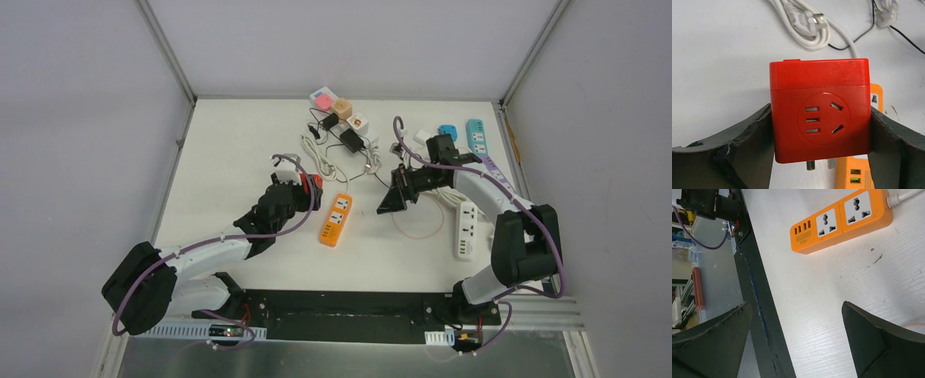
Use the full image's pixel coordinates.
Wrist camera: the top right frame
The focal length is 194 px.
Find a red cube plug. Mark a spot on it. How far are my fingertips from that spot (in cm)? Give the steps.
Where the fingertips would meet: pixel (821, 109), depth: about 14.9 cm
Red cube plug: pixel (820, 109), depth: about 11.2 cm
Ahead = object depth - fingertip depth = 11.2 - 14.9 = -3.7 cm
Right of the fingertips: about -0.1 cm
Down from the fingertips: about -0.4 cm
Total distance = sqrt(ahead^2 + right^2 + down^2) = sqrt((-3.7)^2 + (-0.1)^2 + (-0.4)^2) = 3.7 cm
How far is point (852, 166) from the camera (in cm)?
22.1
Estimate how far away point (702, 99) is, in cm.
23.1
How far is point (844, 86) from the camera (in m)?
0.11
